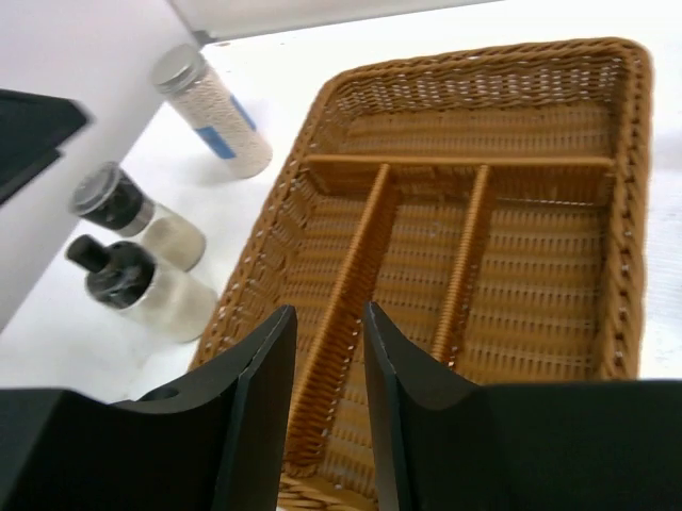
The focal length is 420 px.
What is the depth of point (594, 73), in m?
0.347
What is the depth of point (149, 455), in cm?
4.4
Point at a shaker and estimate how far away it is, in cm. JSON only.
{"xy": [214, 112], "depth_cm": 44.1}
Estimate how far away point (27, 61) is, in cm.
59.6
